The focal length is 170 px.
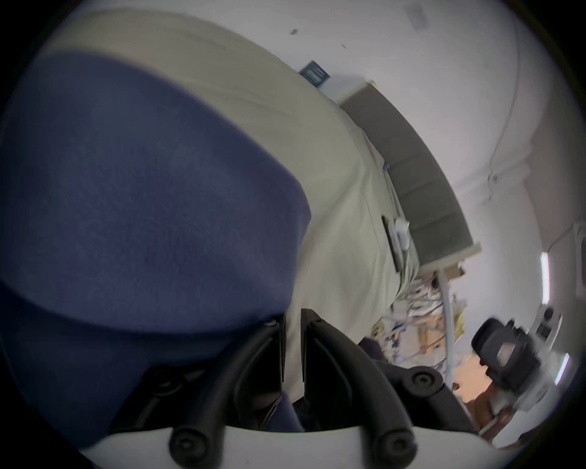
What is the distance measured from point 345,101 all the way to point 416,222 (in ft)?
2.981

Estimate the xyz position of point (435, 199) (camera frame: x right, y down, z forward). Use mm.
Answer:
(632, -160, 589)

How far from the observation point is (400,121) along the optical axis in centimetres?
68.3

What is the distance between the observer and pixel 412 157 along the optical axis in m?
0.658

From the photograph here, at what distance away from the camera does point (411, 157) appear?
661 mm

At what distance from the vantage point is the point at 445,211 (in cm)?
55.9

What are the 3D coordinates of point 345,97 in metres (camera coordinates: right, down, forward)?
(0.384, -1.003, 0.962)

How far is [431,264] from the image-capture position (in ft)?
1.982

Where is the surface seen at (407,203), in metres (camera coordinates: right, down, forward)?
(0.528, -0.145, 0.679)

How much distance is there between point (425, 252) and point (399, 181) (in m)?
0.351

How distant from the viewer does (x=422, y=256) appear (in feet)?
2.023

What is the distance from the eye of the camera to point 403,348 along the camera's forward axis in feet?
3.655

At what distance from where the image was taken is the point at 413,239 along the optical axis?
2.135 ft

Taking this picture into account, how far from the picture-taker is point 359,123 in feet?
2.793
